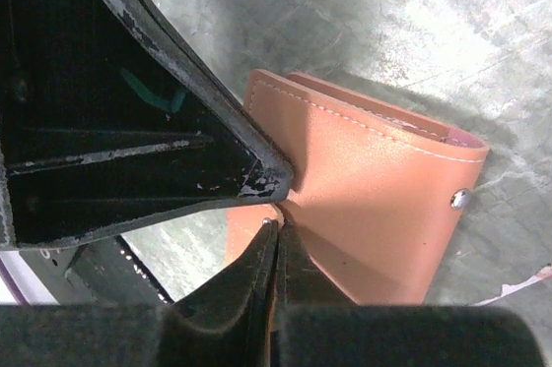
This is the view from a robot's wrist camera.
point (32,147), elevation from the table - 8.4 cm
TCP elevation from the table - 2.5 cm
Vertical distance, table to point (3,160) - 9.3 cm
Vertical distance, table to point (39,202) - 8.2 cm
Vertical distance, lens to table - 13.0 cm
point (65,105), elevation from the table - 7.4 cm
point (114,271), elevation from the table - 0.0 cm
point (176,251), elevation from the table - 0.0 cm
